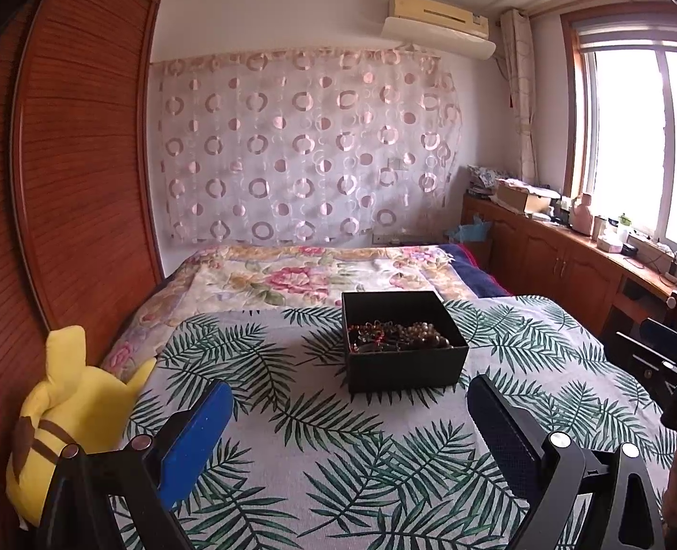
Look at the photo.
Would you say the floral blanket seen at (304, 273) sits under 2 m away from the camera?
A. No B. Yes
B
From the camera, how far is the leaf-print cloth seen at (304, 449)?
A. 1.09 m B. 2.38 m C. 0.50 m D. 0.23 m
D
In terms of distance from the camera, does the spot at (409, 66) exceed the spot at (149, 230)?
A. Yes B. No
A
